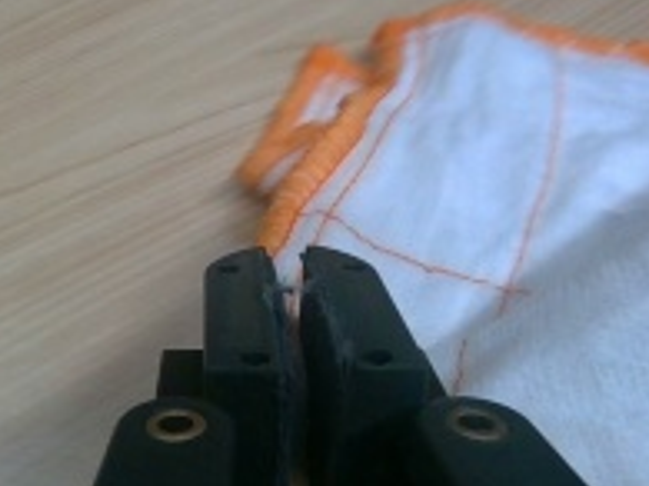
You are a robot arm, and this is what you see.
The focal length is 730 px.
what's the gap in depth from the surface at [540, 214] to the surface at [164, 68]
Just about 2.9 centimeters.
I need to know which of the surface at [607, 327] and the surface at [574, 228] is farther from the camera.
The surface at [574, 228], it's more distant.
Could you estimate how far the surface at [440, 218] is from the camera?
Somewhere near 17.0 centimeters.
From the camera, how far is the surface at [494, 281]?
Somewhere near 16.3 centimeters.
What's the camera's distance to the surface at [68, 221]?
Roughly 16.7 centimeters from the viewpoint.
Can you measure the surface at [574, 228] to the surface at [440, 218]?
3.0 centimeters
